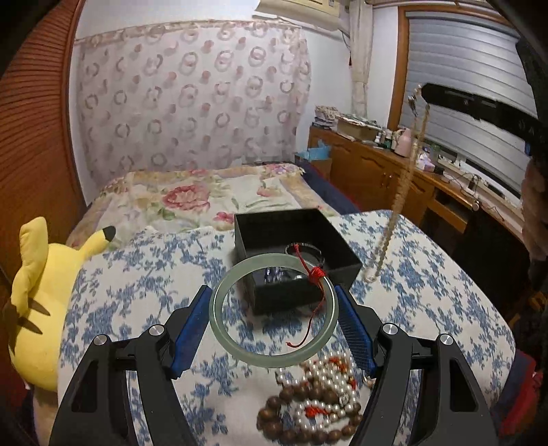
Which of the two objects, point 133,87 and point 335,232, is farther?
point 133,87

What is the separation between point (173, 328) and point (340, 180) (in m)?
1.98

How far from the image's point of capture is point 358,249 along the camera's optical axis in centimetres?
34.1

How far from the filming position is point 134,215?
81.4cm

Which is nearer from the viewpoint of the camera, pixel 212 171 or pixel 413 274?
pixel 413 274

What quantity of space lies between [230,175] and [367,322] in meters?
1.31

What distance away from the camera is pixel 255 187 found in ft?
3.83

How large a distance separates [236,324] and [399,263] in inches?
11.13

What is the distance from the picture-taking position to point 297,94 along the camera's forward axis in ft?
5.95

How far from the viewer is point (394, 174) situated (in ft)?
4.33

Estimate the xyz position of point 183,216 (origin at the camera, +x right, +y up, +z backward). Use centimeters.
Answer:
(-39.6, 7.6, -86.5)

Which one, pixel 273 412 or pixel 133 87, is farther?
pixel 133 87

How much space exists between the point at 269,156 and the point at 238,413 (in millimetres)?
2232

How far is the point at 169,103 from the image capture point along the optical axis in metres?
1.45

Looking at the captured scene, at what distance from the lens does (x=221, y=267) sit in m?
0.28

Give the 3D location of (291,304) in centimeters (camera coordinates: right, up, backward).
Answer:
(2.1, -8.1, -23.3)

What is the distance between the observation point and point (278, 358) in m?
0.09
